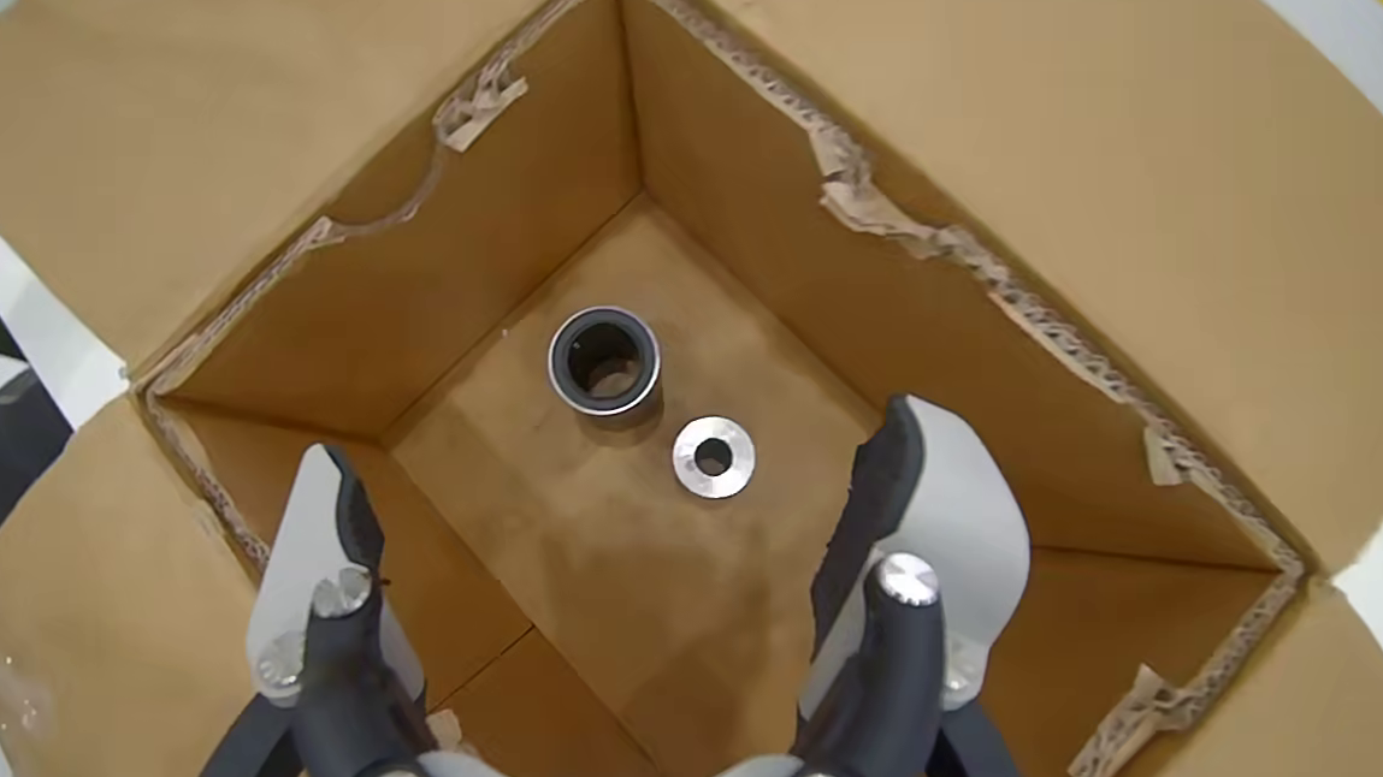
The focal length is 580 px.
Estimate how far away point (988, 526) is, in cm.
8.2
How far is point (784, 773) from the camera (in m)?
0.061
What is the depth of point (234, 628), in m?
0.170
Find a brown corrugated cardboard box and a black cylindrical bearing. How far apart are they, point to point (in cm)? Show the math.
Brown corrugated cardboard box: pixel (892, 102), depth ~ 16.9 cm
Black cylindrical bearing: pixel (603, 354), depth ~ 28.8 cm
Gap across the image ~ 11.4 cm
Depth gap = 28.8 - 16.9 = 11.9 cm
Straight-line distance = sqrt(gap across the image**2 + depth gap**2) = sqrt(11.4**2 + 11.9**2) = 16.5 cm
